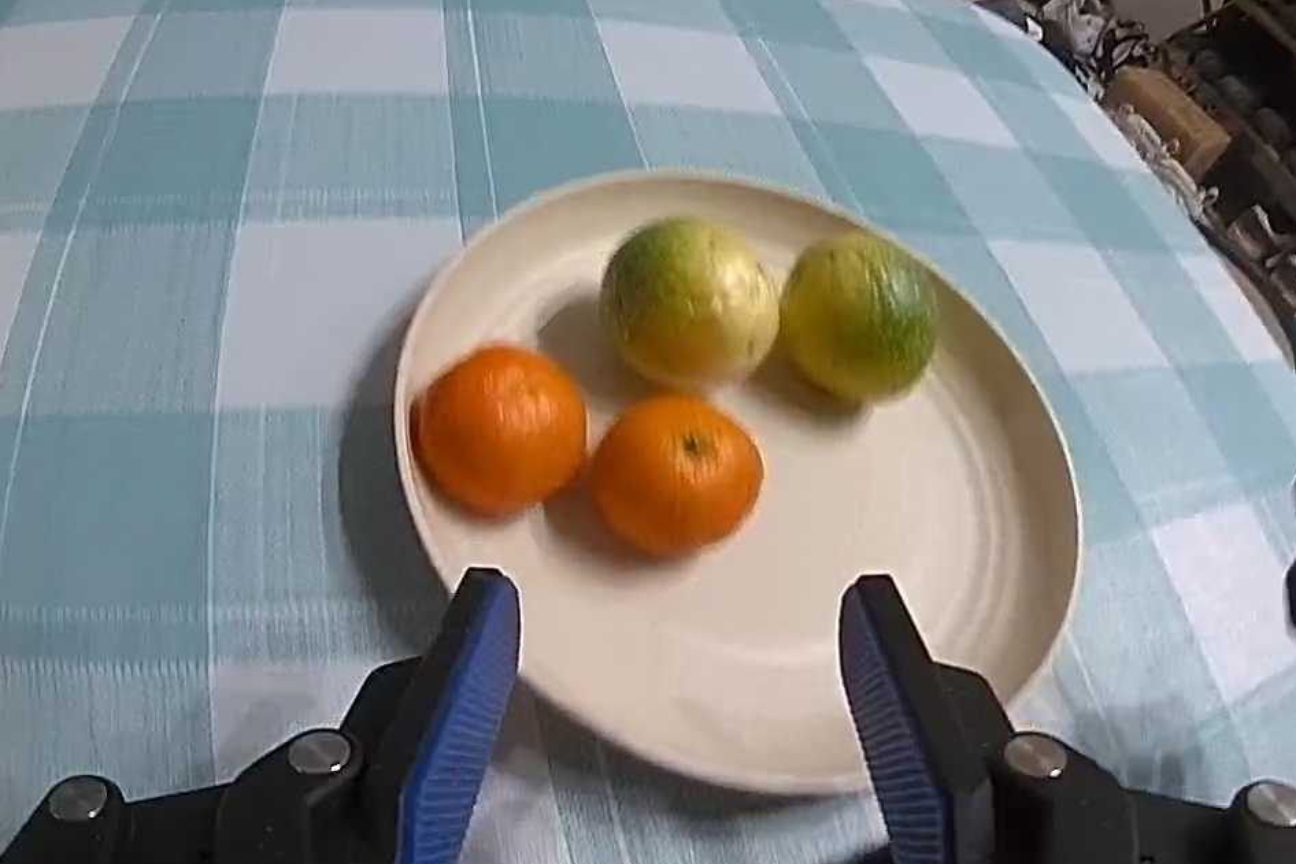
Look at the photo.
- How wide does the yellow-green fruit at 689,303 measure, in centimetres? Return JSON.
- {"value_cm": 4.8}
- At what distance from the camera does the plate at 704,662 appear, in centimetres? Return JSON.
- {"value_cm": 19.9}
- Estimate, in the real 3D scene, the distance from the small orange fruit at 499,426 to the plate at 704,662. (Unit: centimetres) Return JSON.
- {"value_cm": 7.6}
